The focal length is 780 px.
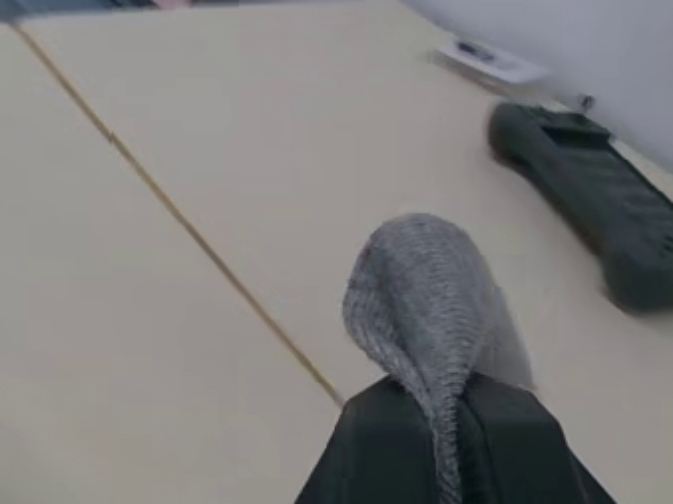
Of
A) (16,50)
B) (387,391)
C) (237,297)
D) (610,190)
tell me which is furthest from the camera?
(16,50)

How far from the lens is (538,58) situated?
0.72 metres

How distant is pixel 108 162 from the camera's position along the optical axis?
19.33 inches

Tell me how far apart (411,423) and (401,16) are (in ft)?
2.58

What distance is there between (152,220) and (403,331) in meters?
0.37

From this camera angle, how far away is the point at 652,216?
47.9 centimetres

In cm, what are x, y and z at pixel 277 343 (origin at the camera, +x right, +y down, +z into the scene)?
(-2.9, 4.5, 37.6)

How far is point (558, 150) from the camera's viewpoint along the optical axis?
0.53m

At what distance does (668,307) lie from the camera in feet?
1.49

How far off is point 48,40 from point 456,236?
596 millimetres

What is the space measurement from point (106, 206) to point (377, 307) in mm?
381

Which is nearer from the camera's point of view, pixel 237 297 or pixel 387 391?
pixel 387 391

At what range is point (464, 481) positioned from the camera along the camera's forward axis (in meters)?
0.07

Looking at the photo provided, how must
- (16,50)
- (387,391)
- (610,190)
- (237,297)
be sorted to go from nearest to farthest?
(387,391) < (237,297) < (610,190) < (16,50)

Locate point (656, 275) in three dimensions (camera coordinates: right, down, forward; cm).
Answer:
(18.2, 1.4, 43.7)

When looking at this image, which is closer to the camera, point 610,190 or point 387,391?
point 387,391

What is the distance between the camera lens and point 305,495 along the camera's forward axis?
72 millimetres

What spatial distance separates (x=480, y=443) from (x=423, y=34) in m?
0.75

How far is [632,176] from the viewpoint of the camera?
0.53 meters

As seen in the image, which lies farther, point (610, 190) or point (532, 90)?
point (532, 90)

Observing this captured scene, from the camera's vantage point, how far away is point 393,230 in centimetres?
10.4

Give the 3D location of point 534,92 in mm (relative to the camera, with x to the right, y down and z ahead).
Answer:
(172, -137, 683)

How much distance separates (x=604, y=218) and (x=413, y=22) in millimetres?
399
